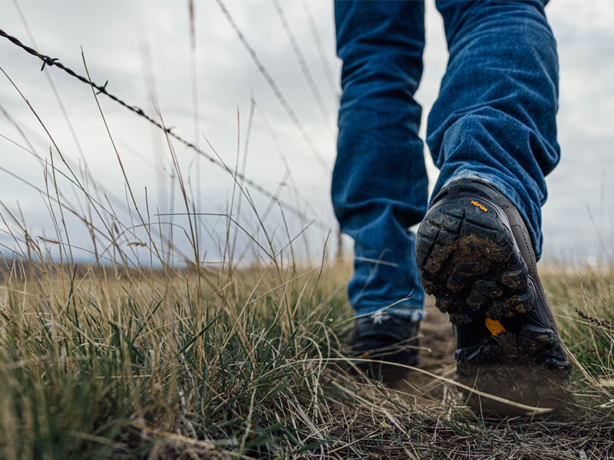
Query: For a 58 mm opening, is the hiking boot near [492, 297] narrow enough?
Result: Nope
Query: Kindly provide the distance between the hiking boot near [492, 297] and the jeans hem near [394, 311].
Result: It's about 29.3 cm.
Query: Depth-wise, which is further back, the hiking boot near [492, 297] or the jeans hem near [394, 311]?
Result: The jeans hem is the farther one.
